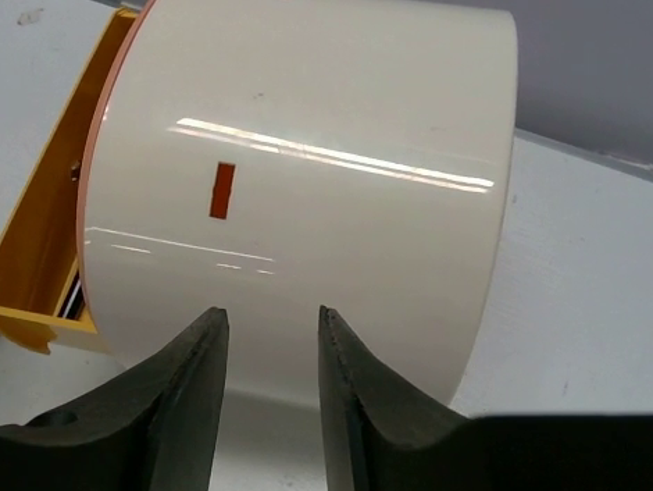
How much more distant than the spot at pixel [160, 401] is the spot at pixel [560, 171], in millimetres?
419 mm
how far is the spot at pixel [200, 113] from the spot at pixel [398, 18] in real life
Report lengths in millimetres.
100 mm
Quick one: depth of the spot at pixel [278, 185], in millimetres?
212 mm
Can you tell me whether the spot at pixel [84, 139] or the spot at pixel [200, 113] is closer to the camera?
the spot at pixel [200, 113]
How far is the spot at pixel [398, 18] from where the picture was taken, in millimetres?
248 mm
